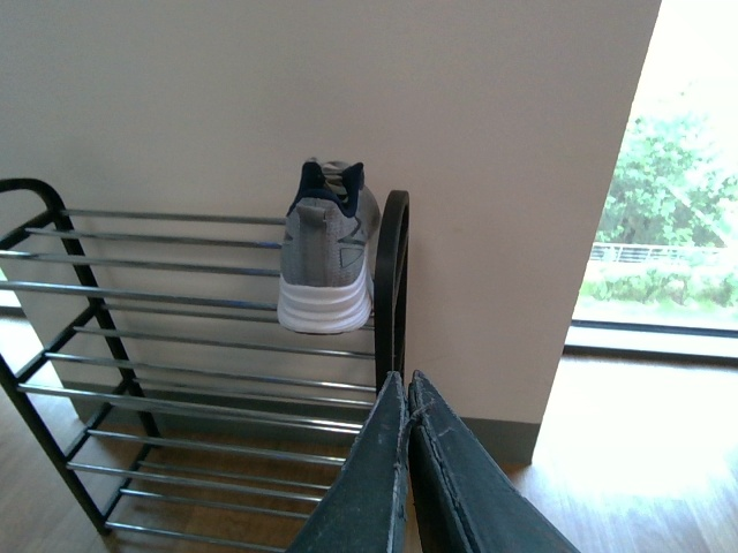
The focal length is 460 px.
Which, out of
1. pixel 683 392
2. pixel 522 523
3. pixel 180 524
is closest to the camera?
pixel 522 523

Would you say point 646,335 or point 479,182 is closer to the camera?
point 479,182

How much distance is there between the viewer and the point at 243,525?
0.790 meters

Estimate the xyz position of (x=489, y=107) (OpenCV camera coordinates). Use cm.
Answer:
(13.2, -19.1, 50.0)

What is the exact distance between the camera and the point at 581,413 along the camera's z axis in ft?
3.329

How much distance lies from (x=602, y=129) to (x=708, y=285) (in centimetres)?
90.1

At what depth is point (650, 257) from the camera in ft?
3.679

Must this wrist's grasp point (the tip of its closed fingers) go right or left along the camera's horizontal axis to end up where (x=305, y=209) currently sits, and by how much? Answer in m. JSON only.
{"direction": "left", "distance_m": 0.053}

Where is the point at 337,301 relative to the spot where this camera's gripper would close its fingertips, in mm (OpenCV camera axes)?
(-33, -7, 266)

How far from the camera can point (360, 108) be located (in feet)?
1.681

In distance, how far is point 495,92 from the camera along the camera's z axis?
491 mm

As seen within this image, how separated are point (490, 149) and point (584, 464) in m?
0.693

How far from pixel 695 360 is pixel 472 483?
4.607 ft

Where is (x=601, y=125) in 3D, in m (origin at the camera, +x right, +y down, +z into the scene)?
(0.255, -0.172, 0.500)

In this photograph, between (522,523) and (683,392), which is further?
(683,392)

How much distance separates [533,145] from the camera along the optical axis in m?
0.520

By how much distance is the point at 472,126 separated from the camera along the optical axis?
51.3 centimetres

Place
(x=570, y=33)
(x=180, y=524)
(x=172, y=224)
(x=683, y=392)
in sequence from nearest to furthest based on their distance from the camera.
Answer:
1. (x=570, y=33)
2. (x=172, y=224)
3. (x=180, y=524)
4. (x=683, y=392)

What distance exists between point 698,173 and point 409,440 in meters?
1.163

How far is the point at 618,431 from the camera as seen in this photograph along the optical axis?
3.179 ft

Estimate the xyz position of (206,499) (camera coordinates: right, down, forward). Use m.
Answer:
(-0.295, 0.396, 0.827)

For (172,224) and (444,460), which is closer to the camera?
(444,460)

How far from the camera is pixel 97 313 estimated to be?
696mm

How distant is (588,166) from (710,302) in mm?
928

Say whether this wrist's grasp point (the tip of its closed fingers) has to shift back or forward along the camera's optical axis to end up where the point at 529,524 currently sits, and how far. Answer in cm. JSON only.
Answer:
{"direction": "back", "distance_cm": 4.0}

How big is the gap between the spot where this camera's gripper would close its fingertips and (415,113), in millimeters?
462

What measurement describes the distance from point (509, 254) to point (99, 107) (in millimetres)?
540
